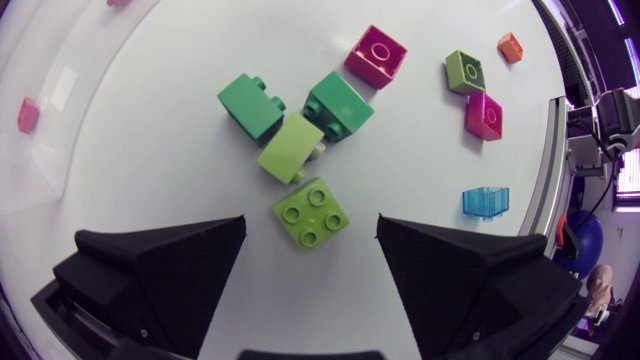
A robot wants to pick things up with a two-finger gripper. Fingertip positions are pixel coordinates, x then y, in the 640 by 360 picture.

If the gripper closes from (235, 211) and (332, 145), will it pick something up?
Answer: No

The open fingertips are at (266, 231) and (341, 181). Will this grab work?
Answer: Yes

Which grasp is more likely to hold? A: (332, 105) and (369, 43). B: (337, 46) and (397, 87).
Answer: B

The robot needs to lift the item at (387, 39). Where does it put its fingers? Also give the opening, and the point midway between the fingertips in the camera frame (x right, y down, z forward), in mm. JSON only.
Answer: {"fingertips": [[339, 40], [401, 85]], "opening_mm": 54, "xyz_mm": [43, -71, 145]}

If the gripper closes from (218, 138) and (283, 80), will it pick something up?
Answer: Yes

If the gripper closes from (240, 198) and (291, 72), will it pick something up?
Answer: Yes

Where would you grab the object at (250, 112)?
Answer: [[241, 70], [308, 196]]

